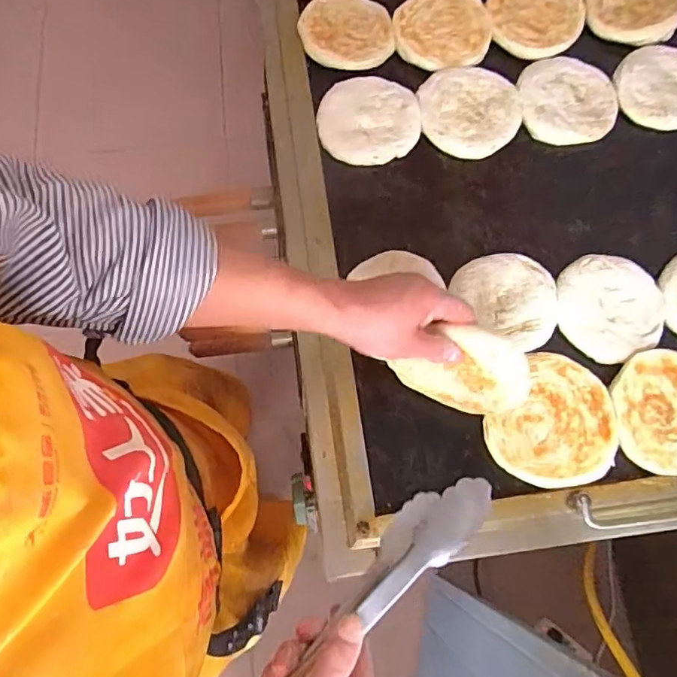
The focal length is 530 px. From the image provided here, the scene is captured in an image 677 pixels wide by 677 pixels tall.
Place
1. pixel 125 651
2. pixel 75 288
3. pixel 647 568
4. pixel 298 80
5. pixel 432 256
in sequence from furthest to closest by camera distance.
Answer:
pixel 647 568 → pixel 298 80 → pixel 432 256 → pixel 75 288 → pixel 125 651

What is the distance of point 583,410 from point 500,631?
49.7 centimetres

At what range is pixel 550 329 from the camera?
603 millimetres

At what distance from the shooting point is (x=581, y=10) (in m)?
0.709

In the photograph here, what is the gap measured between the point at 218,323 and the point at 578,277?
425mm

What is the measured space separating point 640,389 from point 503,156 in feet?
1.054

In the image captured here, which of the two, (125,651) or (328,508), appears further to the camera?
(328,508)

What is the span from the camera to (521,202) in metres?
0.655

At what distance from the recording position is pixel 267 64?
0.720 m

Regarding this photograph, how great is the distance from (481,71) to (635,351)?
0.396m

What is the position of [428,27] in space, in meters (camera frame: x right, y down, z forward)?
(0.119, -0.413, 0.704)

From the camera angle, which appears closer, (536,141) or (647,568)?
(536,141)

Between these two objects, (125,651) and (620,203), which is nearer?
(125,651)

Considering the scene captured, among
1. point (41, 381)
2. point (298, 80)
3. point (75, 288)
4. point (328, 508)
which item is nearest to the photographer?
point (41, 381)

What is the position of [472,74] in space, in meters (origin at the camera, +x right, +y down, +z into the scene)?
(0.172, -0.340, 0.686)

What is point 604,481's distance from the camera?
562mm

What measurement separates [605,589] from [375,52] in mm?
1095

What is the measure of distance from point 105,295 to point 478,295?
16.04 inches

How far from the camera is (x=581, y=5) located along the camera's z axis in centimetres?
71.2

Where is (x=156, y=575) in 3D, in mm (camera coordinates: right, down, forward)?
(-104, 136, 304)

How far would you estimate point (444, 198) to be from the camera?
65.5 centimetres

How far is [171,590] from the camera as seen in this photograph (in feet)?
1.038

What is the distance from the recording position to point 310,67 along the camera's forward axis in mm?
705
